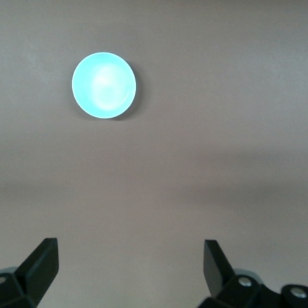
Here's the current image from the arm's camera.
Estimate the extra distance from the camera to point [290, 134] compared with point [244, 289].
That's about 429 mm.

depth from camera for point [74, 65]
Around 494 mm.

Tell me how far into the scene the blue bowl at [104, 86] sits, measured from the camera.
It's 498 mm away.

Point [149, 37]: more than 1000 mm from the lens or not? (Y/N)
N.

How far does the camera sit from point [176, 174]?
Close to 541 mm.

